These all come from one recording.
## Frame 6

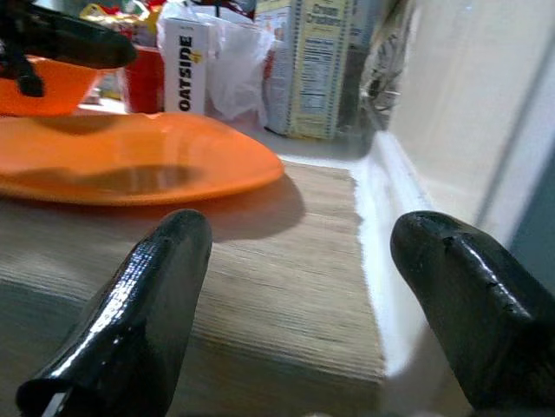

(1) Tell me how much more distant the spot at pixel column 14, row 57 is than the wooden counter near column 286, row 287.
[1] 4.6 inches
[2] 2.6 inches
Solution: [2]
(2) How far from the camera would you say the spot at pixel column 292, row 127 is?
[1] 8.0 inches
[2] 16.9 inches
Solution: [2]
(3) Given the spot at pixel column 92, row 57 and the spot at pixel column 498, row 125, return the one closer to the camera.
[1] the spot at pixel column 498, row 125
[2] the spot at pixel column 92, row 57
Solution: [1]
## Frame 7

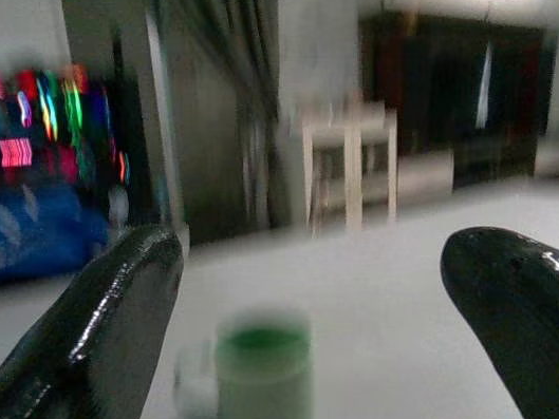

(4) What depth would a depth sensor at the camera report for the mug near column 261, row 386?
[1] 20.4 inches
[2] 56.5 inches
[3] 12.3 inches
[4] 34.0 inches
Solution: [3]
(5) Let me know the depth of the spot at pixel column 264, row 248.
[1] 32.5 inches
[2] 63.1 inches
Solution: [1]
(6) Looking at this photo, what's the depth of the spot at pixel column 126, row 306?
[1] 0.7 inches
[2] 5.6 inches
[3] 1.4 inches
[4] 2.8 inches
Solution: [4]
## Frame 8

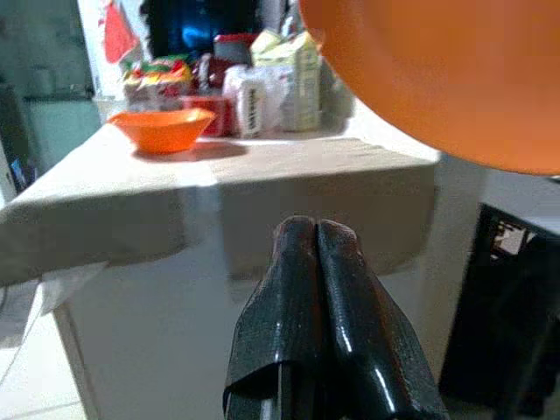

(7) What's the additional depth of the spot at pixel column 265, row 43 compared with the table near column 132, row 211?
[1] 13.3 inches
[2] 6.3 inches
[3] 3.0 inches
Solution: [1]
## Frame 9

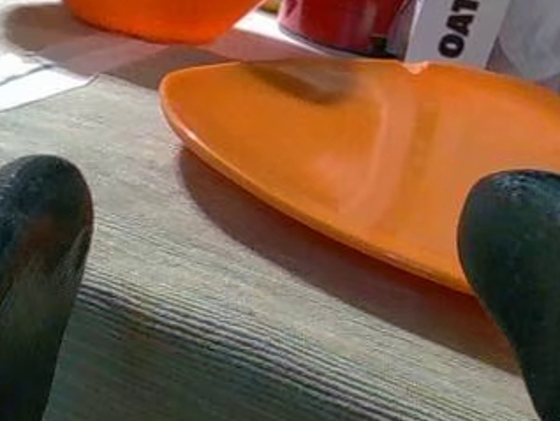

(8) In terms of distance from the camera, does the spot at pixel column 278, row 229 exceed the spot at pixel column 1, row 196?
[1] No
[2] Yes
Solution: [2]
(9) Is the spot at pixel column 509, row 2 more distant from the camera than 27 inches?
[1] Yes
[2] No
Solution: [2]
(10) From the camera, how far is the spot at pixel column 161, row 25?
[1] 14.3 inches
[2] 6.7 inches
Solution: [1]
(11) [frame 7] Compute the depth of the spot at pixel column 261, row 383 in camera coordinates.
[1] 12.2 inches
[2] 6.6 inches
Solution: [1]
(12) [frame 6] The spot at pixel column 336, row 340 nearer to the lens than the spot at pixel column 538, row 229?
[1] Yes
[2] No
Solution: [2]
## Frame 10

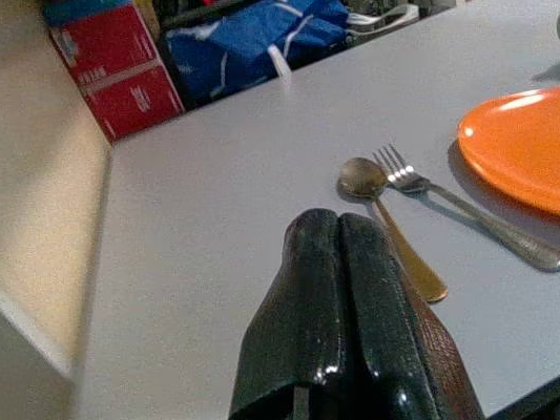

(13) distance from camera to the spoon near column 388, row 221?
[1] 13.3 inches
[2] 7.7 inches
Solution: [1]
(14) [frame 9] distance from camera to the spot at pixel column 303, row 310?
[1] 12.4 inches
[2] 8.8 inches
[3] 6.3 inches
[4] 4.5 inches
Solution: [3]
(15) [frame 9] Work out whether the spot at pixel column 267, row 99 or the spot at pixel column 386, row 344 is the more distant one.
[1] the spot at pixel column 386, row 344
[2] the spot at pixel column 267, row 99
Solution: [2]
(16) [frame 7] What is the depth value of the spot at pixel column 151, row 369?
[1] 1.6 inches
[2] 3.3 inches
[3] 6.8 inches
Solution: [2]
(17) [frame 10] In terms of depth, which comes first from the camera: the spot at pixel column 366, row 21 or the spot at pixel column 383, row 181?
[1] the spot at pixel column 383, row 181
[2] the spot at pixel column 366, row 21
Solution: [1]
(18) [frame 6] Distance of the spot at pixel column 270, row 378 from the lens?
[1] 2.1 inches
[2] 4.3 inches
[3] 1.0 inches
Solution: [2]
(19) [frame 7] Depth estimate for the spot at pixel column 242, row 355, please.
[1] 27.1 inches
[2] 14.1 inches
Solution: [2]
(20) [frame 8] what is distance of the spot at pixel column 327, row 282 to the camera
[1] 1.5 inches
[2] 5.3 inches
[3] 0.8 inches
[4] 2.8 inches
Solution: [4]
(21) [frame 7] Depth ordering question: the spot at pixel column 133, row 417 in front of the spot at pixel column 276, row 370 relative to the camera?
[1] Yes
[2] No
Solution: [1]
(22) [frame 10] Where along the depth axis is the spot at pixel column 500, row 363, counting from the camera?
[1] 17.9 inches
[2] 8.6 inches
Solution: [2]
